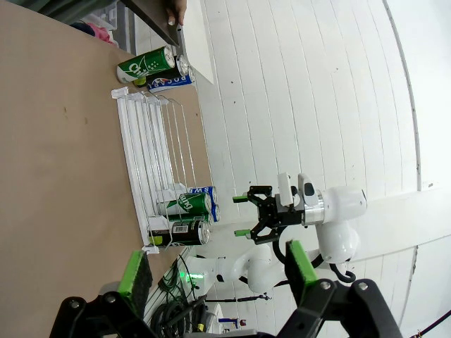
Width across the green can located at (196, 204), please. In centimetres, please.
5.0
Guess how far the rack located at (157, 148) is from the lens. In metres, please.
0.690
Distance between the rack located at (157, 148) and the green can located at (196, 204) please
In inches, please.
8.0
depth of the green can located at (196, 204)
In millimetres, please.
608
